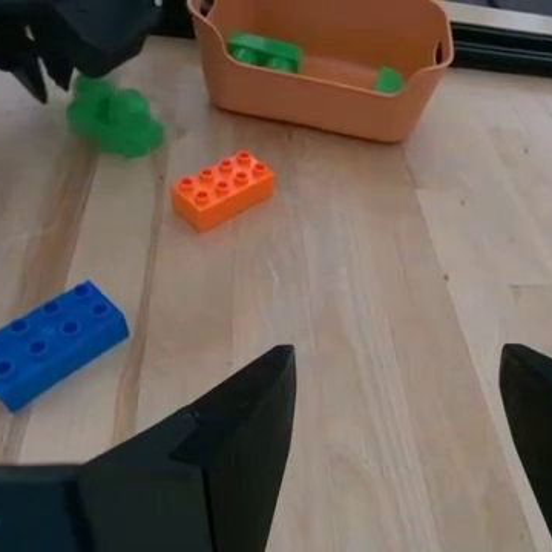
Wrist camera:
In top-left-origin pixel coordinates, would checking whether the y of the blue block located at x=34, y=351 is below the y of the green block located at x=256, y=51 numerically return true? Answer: no
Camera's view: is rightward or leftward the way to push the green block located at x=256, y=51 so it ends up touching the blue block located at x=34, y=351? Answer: leftward
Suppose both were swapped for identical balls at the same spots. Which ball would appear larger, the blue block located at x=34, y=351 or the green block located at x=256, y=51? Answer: the blue block
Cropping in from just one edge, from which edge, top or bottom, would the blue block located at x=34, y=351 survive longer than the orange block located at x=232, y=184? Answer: top
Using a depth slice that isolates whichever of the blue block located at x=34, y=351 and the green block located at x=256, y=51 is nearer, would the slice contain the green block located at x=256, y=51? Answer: no
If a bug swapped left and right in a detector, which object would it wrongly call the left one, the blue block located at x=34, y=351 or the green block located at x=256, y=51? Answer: the green block
